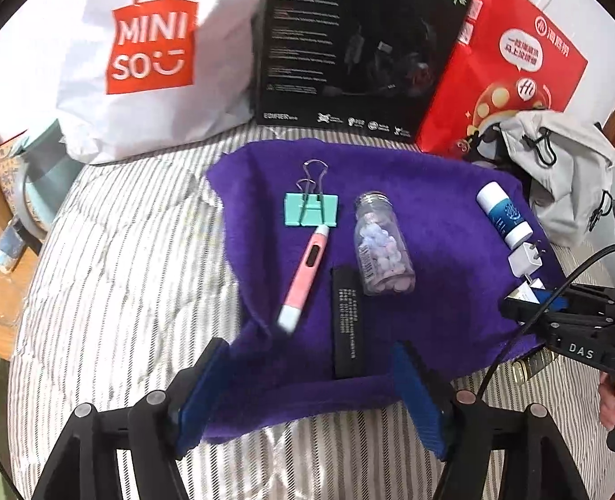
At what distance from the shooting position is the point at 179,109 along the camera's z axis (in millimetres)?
220

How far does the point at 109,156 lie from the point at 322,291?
279 millimetres

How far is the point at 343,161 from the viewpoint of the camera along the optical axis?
0.826 feet

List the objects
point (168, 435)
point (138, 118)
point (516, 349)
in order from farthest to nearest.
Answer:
1. point (138, 118)
2. point (516, 349)
3. point (168, 435)

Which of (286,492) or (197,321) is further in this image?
(197,321)

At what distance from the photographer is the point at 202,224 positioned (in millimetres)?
223

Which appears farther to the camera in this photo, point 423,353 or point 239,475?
point 423,353

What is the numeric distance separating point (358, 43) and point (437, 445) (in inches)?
12.85

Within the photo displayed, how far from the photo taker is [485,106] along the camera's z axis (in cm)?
25.5

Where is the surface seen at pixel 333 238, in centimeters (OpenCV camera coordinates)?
(2.1, -0.9, 22.3)

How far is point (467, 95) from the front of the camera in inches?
9.96

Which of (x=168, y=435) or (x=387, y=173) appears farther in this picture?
(x=387, y=173)

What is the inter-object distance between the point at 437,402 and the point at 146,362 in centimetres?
17.7

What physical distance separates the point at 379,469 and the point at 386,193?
0.240m

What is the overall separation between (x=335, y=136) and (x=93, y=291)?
12.27 inches

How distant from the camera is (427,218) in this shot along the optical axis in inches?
10.01

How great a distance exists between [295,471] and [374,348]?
0.099 metres

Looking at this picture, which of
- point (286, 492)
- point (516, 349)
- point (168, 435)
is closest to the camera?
point (168, 435)

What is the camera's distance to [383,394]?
0.134 metres

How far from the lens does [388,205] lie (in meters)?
0.214

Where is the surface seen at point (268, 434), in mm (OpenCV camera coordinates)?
(-25, 113, 140)

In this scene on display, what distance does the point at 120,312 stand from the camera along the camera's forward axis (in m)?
0.170

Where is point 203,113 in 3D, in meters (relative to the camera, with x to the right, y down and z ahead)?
(-0.107, -0.144, 0.247)
